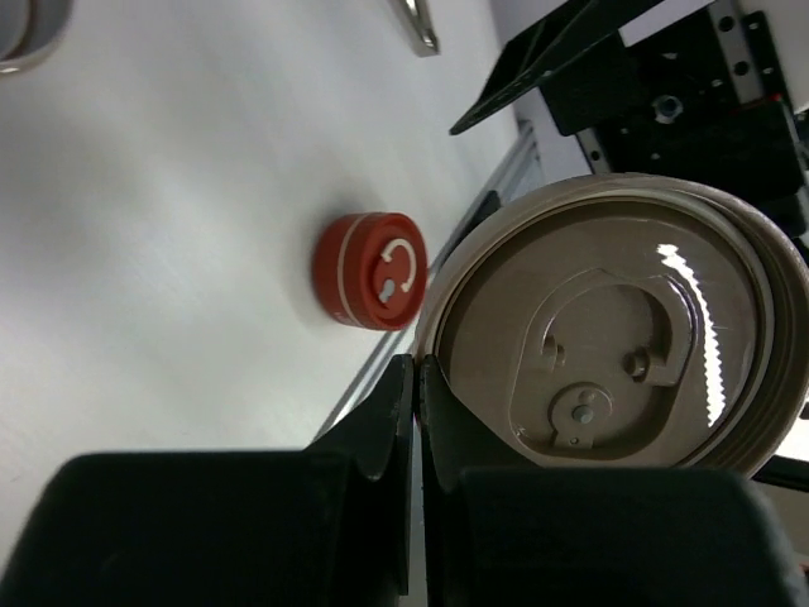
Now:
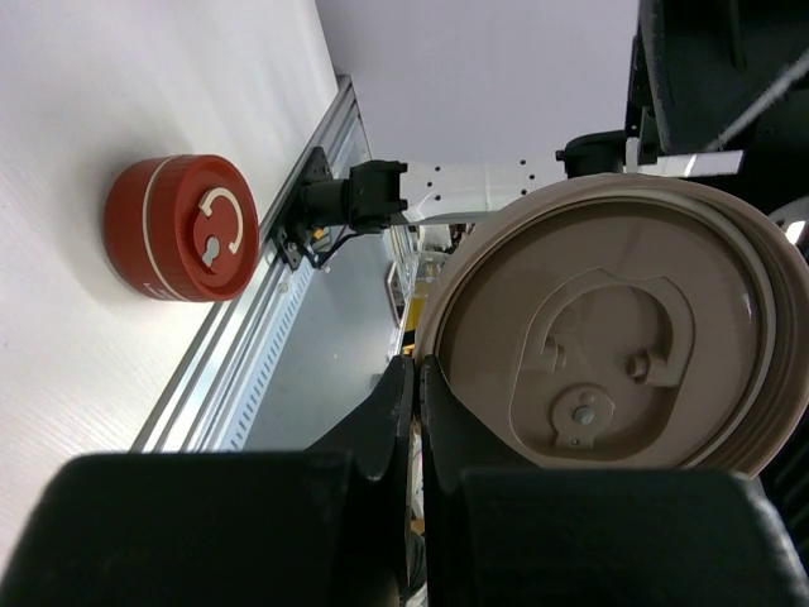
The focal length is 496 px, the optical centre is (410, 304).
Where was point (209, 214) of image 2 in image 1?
[388, 260]
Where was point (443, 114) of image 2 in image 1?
hidden
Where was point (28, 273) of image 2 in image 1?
[262, 301]
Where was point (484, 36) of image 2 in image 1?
hidden
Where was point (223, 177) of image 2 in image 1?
[402, 230]
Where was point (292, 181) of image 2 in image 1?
[465, 223]
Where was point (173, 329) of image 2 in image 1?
[356, 348]
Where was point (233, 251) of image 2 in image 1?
[404, 289]
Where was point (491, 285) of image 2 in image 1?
moved
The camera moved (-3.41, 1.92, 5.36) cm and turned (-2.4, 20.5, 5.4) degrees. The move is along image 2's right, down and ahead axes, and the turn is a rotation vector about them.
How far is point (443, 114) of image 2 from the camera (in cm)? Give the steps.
Same point in image 1: hidden, so can't triangulate
Depth ≈ 88.8 cm
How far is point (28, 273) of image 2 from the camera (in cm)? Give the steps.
Same point in image 1: (262, 301)
Lens distortion: small
Corrected for the turn = (262, 301) rotated by (2.4, -20.5, -5.4) degrees = (34, 304)
Disparity in y = 304 - 273 = 31 px
Pixels from centre = 304 - 304 = 0 px
Depth = (focal length × move down - pixels from centre × move ahead) / disparity = (496 × 1.92 - 0 × 5.36) / 31 = (952.32 - 0) / 31 = 952.32 / 31 = 30.7 cm
